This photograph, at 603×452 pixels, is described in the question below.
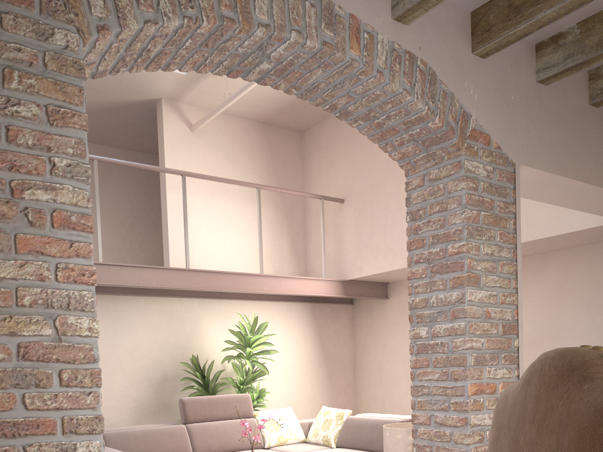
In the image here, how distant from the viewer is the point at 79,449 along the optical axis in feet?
5.68

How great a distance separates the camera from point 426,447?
2.96m

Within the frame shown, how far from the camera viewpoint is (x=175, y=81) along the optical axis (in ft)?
22.8

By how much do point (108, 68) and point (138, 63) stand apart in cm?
12

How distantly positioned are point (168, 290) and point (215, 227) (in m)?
1.04

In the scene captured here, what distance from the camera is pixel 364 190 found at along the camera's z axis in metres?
7.24

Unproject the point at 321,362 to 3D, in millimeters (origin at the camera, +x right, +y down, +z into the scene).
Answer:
(267, 1756, 7716)

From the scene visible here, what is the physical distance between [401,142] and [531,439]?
256 centimetres

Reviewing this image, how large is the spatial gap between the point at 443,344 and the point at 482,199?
744 millimetres

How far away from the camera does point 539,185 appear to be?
3.71 metres

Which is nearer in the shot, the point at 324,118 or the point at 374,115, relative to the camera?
the point at 374,115

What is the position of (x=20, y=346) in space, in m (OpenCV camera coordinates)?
(-0.82, 0.34, 1.72)

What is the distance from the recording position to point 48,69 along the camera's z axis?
1977mm

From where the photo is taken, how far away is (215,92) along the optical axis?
23.7 feet

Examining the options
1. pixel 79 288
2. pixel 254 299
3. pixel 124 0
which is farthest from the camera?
pixel 254 299

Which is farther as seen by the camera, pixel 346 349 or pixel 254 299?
pixel 346 349

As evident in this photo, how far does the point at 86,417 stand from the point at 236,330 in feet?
17.6

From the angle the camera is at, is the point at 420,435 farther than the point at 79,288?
Yes

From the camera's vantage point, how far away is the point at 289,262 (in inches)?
309

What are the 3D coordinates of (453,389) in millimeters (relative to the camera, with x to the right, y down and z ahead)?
(764, 796, 2882)

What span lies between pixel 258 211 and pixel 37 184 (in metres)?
4.92

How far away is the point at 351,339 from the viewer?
8.09m

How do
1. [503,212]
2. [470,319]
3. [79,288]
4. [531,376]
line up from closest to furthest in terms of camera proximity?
[531,376] → [79,288] → [470,319] → [503,212]
